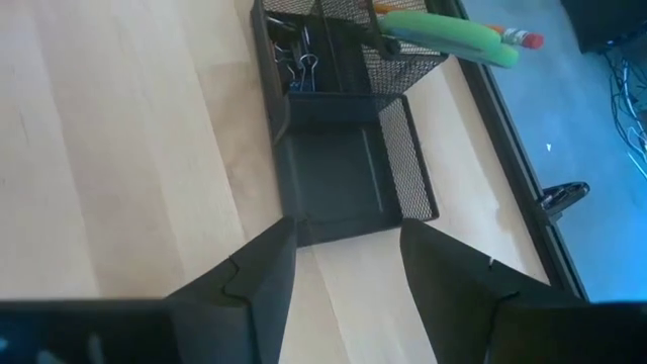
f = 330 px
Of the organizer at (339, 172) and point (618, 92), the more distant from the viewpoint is point (618, 92).
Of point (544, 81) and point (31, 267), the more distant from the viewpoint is point (544, 81).
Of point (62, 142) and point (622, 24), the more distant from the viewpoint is point (622, 24).
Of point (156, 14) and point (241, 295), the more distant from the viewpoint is point (156, 14).
